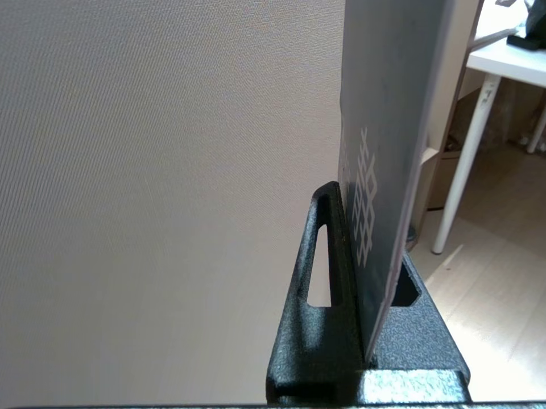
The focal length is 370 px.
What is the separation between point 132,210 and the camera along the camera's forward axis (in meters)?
0.23

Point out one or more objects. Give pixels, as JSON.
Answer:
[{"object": "sign", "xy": [383, 141]}]

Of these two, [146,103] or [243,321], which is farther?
[243,321]

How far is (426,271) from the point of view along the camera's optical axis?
49.56 inches

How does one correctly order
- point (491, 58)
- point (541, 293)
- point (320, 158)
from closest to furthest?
point (320, 158) → point (491, 58) → point (541, 293)

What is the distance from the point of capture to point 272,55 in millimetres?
243

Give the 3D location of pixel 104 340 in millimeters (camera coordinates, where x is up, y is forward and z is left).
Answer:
(-96, 268, 117)

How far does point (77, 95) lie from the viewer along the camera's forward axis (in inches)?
7.30

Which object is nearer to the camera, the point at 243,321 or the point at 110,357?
the point at 110,357

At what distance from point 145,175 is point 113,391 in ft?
0.60

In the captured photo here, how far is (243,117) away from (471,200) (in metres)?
1.57

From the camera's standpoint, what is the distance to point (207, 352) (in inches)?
13.95

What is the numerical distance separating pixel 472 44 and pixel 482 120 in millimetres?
205

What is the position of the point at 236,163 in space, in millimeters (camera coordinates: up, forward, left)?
(29, 268, 25)

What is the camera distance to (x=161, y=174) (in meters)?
0.23

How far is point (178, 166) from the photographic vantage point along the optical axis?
23.9cm

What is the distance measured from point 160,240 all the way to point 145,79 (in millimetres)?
106

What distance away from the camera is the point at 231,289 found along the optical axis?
0.33m
